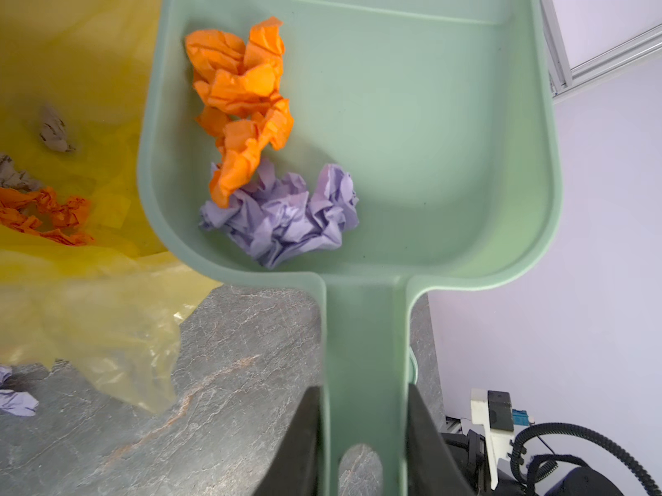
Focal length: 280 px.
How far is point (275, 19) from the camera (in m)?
0.124
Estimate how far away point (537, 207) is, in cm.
10.6
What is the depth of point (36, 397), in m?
0.249
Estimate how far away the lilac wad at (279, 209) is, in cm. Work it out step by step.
Real size ≈ 5.6 cm
Opposite edges: (218, 229), (353, 187)
Size in the image = sqrt((353 - 218)^2 + (229 - 187)^2) = 141 px
Distance from the camera = focal length * real size / size in the image = 280 * 5.6 / 141 = 11.1 cm
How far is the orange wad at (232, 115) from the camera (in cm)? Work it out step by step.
Real size ≈ 3.8 cm
Opposite edges: (197, 121), (289, 106)
Size in the image = sqrt((289 - 197)^2 + (121 - 106)^2) = 93 px
Distance from the camera = focal length * real size / size in the image = 280 * 3.8 / 93 = 11.4 cm
